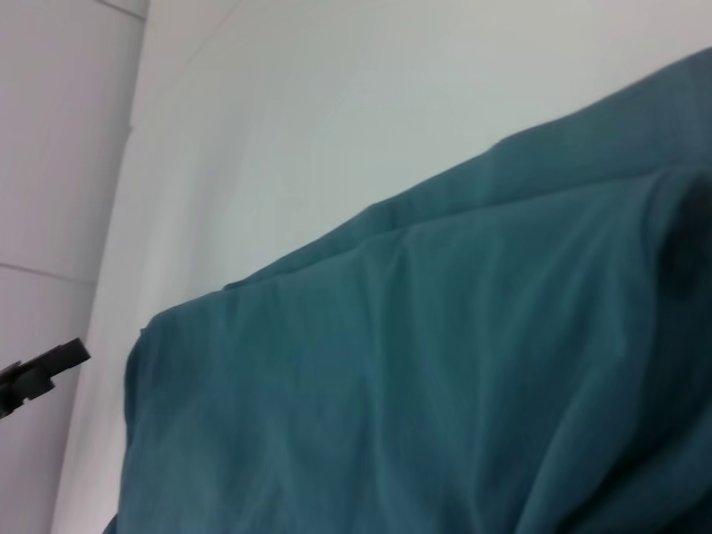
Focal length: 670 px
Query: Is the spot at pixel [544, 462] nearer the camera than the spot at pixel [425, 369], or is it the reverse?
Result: spot at pixel [544, 462]
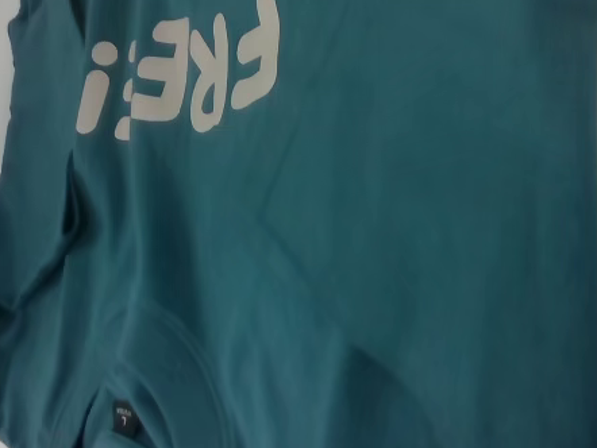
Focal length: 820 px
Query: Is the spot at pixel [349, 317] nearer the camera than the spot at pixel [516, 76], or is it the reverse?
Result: spot at pixel [516, 76]
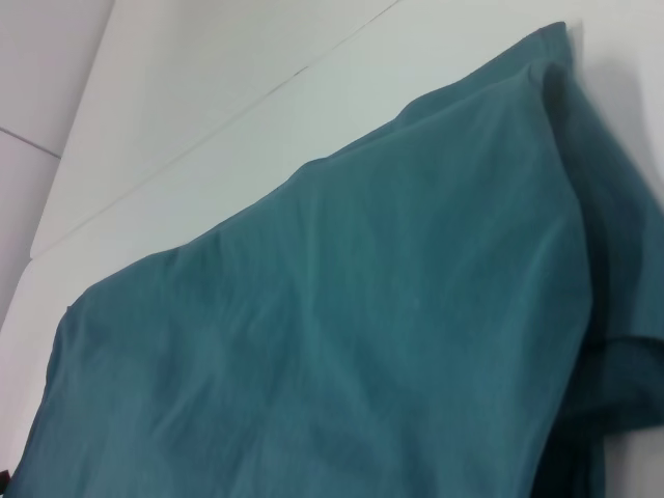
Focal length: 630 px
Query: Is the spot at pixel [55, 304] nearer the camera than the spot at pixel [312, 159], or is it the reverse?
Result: spot at pixel [312, 159]
